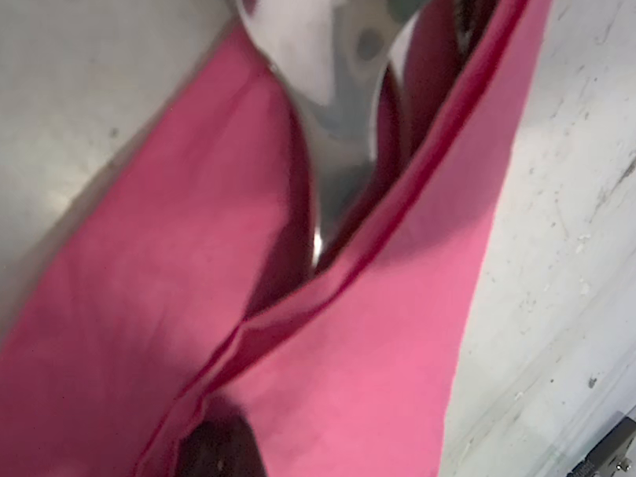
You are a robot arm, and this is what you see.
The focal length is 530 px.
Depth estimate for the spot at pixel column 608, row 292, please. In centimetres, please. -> 26 centimetres
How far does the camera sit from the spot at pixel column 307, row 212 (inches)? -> 3 inches
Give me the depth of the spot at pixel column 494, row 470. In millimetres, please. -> 269 millimetres
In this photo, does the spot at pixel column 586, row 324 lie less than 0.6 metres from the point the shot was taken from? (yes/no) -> yes
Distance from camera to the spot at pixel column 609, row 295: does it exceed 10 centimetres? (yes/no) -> yes
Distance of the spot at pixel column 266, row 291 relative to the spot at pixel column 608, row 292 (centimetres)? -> 22 centimetres
